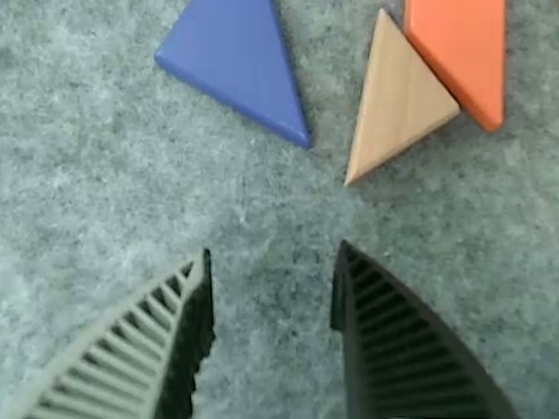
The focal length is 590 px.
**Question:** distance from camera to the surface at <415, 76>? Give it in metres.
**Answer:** 0.153 m

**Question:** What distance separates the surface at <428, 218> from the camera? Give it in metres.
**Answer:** 0.157 m

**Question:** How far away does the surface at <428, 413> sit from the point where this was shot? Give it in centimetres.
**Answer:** 8.6 cm

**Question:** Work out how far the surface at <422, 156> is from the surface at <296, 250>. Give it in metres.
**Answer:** 0.042 m

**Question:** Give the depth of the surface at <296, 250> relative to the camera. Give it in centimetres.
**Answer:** 15.6 cm

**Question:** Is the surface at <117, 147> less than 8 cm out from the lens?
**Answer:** no

